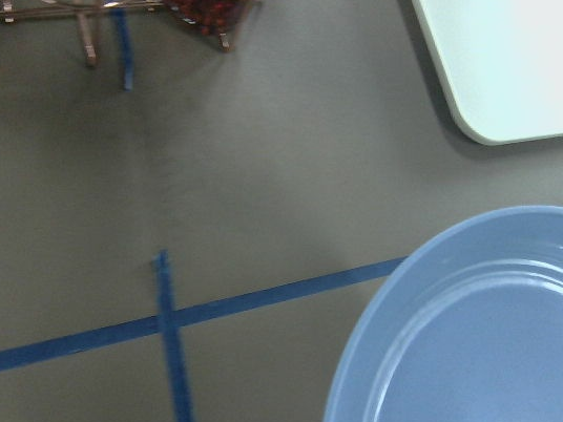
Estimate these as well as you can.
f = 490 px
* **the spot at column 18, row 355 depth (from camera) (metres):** 0.246
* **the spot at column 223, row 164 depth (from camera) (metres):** 0.317
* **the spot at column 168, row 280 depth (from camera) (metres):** 0.282
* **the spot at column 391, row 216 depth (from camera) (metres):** 0.345
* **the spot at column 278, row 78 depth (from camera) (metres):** 0.352
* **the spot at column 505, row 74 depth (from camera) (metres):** 0.425
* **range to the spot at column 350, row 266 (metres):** 0.322
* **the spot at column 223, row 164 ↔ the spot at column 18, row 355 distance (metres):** 0.158
